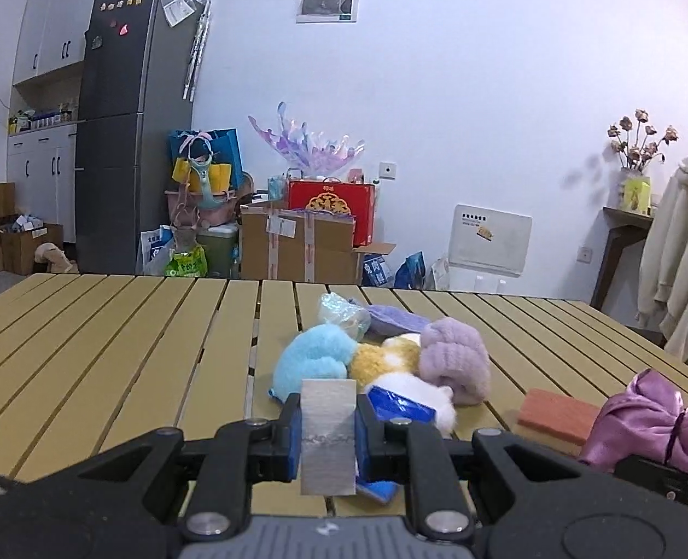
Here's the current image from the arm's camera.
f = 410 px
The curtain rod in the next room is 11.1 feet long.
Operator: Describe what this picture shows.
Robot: A gripper holds a pale rectangular block in front of a slatted table with a pile of soft fluffy items on it, in a room with a fridge, cardboard boxes and bags in the background.
Operator: Is the spot at (400, 404) further away from the camera than the grey fridge at (135, 130)? True or false?
Robot: false
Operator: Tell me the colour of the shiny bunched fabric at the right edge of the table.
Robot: The shiny bunched fabric is a pinkish purple.
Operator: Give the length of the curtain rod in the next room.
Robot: The curtain rod in the next room is 11.1 feet long.
Operator: What's the range from the camera to the slatted table at (113, 355) in m? Answer in a sentence.
Robot: I'd estimate 0.40m.
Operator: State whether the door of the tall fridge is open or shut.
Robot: It is shut.
